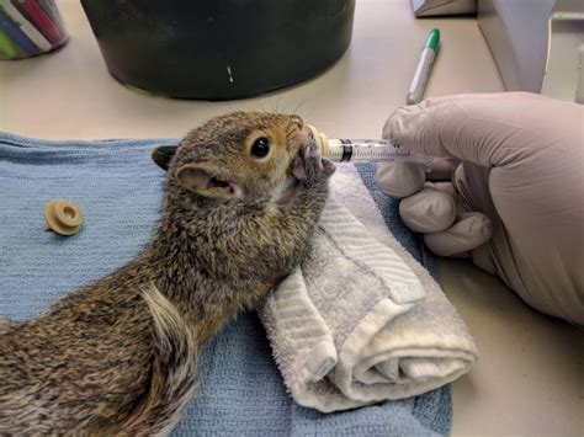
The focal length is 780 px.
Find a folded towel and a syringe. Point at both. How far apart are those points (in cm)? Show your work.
Folded towel: at (362, 314), depth ≈ 27.8 cm
Syringe: at (367, 150), depth ≈ 32.9 cm
Difference across the image ≈ 6.3 cm
Depth difference = 32.9 - 27.8 = 5.1 cm
Straight-line distance = √(difference across the image² + depth difference²) = √(6.3² + 5.1²) = 8.1 cm
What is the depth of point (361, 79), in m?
0.435
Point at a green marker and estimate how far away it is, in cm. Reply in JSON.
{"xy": [424, 68], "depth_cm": 42.1}
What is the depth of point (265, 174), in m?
0.316
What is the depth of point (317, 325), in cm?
28.3
